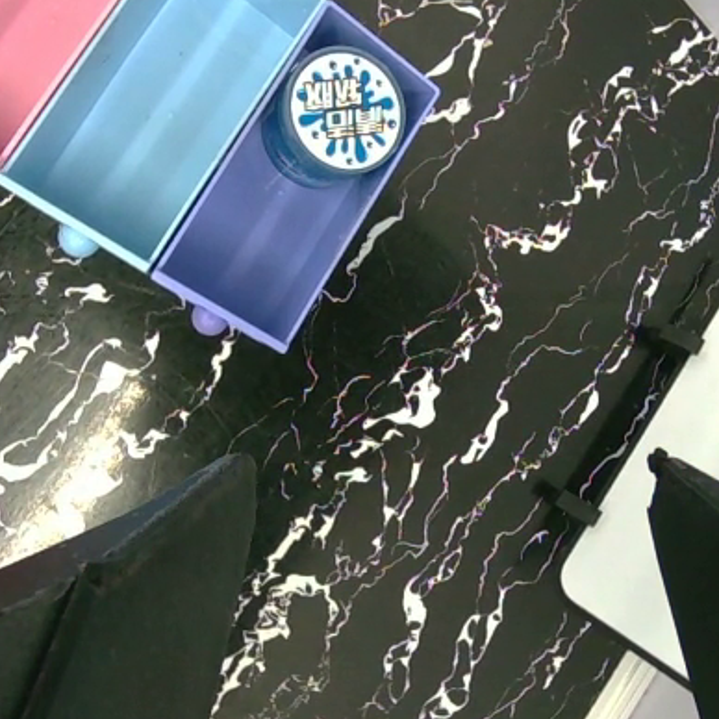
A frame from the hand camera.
Moving straight along its axis, the tool tip reaches the level of the light blue bin at [154, 110] after 293 millimeters.
Moving straight along its axis, the tool tip reaches the level of the purple bin at [254, 278] after 242 millimeters.
Moving straight along its axis, the tool tip reaches the level of the round blue tin at [341, 110] after 265 millimeters.
The left-right offset of the purple bin at [254, 278] with respect to the end effector is 117 millimeters left.
To grasp the light blue bin at [154, 110], the jaws have to slide left.
The round blue tin at [341, 110] is positioned to the gripper's left.
